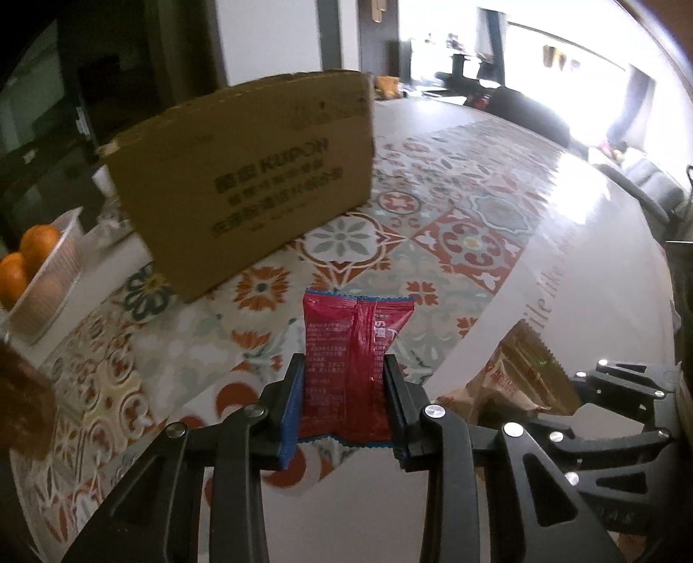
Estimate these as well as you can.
**does point 199,355 sit further than 32 centimetres away from the lens
(Y/N)**
N

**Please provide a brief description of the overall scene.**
A black gripper holds a red packet above a table covered with a colourful patterned design. A large brown box and a white basket of orange fruit stand on the table, and a second gripper with a brown packet is visible on the right. A brightly lit room extends into the background.

**Point 227,152 — depth? A rough figure will do. Spell it out.**
fifteen centimetres

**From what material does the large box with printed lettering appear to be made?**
Corrugated cardboard

**Which one's further back, the brown cardboard box at 256,182 or the red snack packet at 351,360?**
the brown cardboard box

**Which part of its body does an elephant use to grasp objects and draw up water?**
An elephant uses its trunk for these purposes.

**How far apart are the brown cardboard box at 256,182 and the red snack packet at 351,360 in real space, point to point? A rough figure will do. Spell it out.**
fifteen centimetres

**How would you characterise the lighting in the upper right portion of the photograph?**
Very bright and overexposed

